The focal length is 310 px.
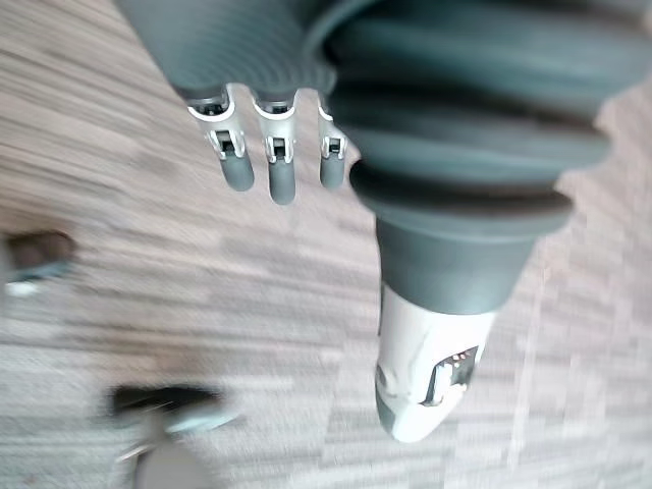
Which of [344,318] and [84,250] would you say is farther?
[344,318]

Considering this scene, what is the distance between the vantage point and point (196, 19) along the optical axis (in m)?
0.061

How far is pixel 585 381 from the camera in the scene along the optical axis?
118.3cm

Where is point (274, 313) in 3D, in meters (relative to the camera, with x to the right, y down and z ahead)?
(-0.117, 0.121, 0.611)

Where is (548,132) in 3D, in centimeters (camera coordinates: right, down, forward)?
(3.9, -2.1, 5.6)

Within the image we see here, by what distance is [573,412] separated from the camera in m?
1.143

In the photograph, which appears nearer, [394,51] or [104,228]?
[394,51]

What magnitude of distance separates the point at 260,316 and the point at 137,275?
0.717ft

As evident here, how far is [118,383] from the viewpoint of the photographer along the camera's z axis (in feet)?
1.641

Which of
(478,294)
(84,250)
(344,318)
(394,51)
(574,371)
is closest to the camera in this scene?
(394,51)

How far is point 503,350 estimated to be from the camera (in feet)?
3.070

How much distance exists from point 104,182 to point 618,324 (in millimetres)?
1836

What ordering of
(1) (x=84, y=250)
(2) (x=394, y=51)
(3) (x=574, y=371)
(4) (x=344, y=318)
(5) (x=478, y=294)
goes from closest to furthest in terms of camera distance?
(2) (x=394, y=51)
(5) (x=478, y=294)
(1) (x=84, y=250)
(4) (x=344, y=318)
(3) (x=574, y=371)

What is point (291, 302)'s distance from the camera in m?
0.626

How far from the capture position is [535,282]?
101.1cm

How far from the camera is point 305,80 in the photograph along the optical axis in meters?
0.073

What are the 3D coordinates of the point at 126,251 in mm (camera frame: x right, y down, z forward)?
(-333, -1, 500)

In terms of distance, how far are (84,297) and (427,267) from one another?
22.63 inches

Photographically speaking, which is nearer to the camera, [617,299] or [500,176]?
[500,176]

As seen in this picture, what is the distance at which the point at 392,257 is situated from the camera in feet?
0.269

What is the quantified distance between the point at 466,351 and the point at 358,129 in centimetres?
7.2

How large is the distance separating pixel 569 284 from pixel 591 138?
4.383 ft

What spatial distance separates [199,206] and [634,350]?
6.259 ft
